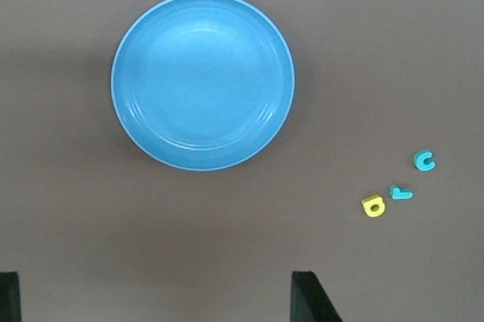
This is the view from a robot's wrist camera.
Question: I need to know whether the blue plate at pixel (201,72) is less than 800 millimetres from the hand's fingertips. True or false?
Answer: true

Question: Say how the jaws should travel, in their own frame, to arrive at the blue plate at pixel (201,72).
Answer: right by 27 millimetres / up by 71 millimetres / forward by 355 millimetres

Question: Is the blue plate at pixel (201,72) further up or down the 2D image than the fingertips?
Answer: up

